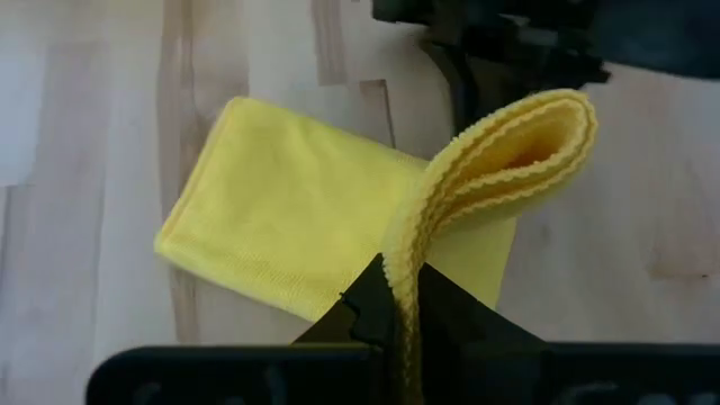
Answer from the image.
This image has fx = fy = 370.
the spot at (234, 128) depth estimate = 20.8 cm.
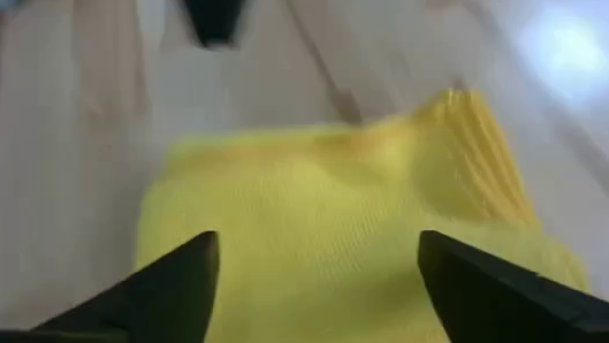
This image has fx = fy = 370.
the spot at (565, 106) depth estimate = 21.0 cm.
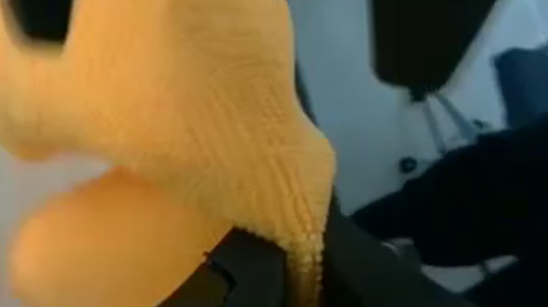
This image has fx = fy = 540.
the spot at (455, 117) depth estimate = 235.7 cm.
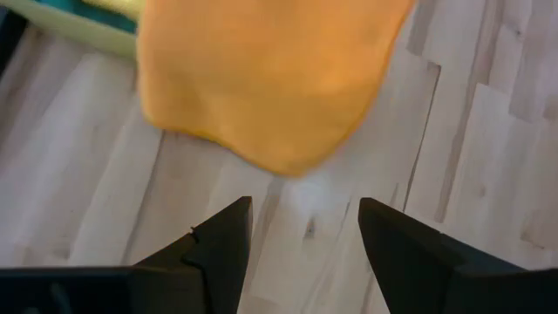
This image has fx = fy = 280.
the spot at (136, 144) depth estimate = 23.4 cm.
